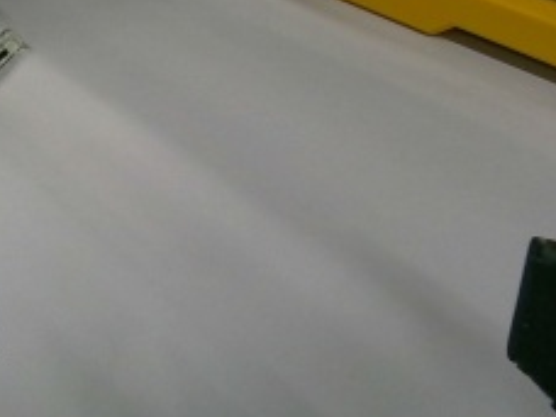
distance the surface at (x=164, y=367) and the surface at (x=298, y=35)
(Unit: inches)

Approx. 6.2 in.

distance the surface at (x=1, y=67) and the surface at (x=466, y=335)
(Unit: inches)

Approx. 7.8 in.

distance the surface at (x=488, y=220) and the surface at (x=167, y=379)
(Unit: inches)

Approx. 4.3 in.

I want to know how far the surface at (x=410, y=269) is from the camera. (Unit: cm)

Approx. 16.4 cm.

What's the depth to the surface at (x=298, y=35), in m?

Approx. 0.234 m.

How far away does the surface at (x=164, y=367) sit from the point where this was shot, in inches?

Approx. 5.5 in.

